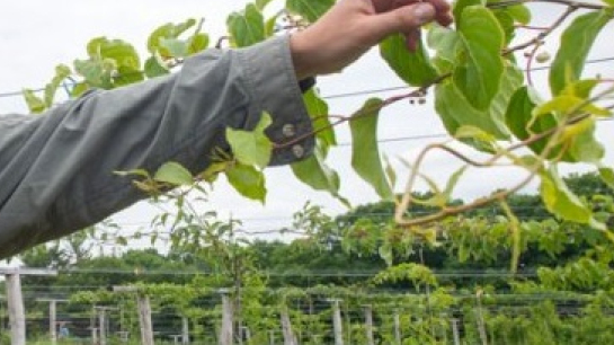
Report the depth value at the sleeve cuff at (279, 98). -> 1.44 metres
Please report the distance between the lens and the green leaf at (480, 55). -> 1.44 metres
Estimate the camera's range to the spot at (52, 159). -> 1.54 metres
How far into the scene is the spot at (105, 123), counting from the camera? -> 1.51 metres
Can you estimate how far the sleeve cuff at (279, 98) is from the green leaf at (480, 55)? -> 0.21 metres
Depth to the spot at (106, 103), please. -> 1.53 metres
